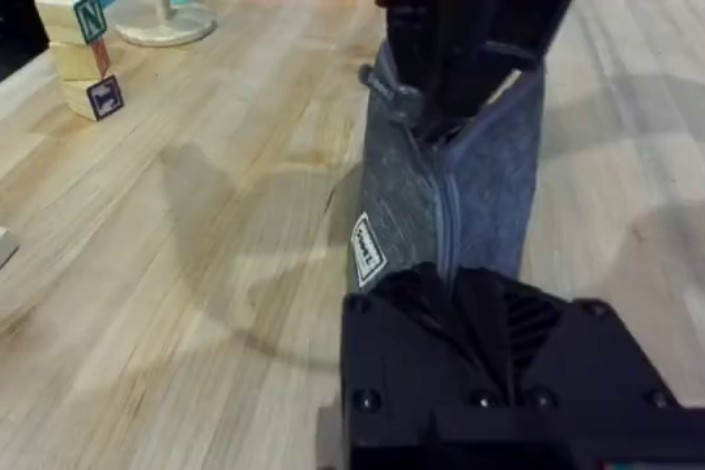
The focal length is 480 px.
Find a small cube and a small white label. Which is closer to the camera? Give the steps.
Small cube: pixel (92, 95), depth ≈ 37.1 cm
Small white label: pixel (370, 260), depth ≈ 21.6 cm
Compare the depths: 21.6 < 37.1
Closer: small white label
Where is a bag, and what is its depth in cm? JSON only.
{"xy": [445, 197], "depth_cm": 20.4}
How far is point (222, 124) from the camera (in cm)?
39.0
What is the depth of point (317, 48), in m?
0.487
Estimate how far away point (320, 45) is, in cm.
49.5
